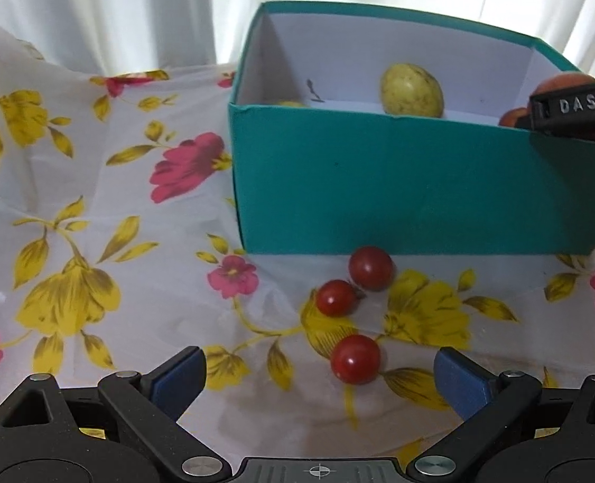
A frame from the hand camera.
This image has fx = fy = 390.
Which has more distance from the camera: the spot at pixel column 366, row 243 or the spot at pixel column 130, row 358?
The spot at pixel column 366, row 243
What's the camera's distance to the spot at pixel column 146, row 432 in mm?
67 millimetres
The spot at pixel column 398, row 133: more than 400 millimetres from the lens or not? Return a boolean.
False
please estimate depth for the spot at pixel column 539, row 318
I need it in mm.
229 millimetres
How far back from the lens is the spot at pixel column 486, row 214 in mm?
230 millimetres
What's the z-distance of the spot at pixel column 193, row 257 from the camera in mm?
250 millimetres
